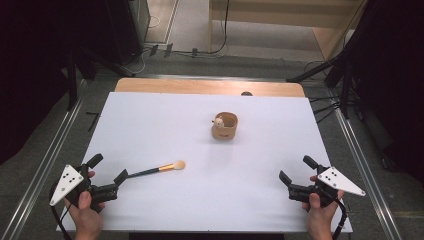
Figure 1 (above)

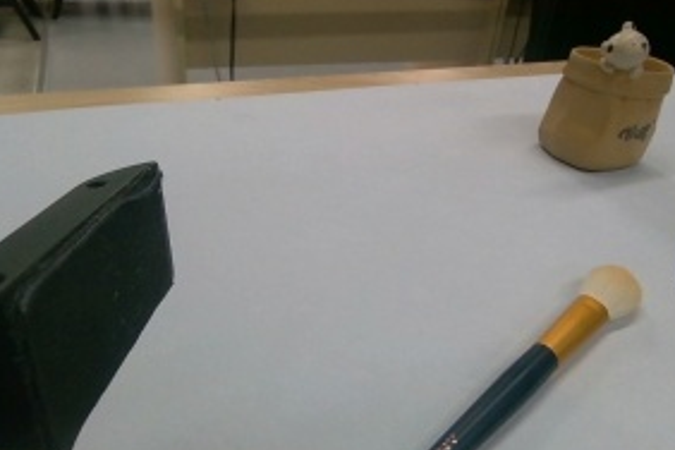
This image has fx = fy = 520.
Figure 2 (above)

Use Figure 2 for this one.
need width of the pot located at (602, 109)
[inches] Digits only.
2.9

